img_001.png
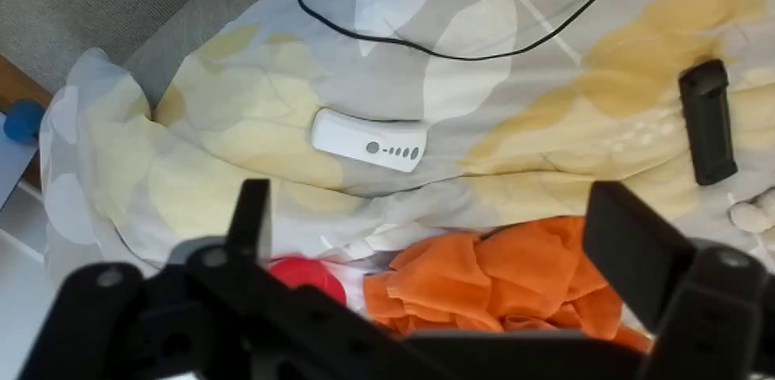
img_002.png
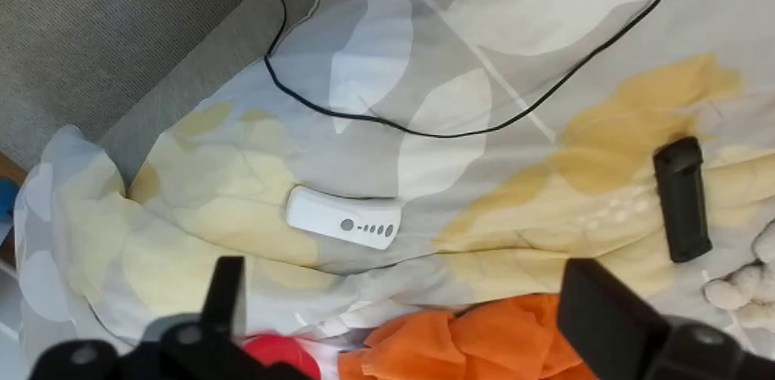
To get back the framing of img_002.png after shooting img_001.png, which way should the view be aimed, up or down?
up
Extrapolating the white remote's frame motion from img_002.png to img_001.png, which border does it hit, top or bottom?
top
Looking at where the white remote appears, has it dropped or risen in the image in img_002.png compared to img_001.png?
dropped
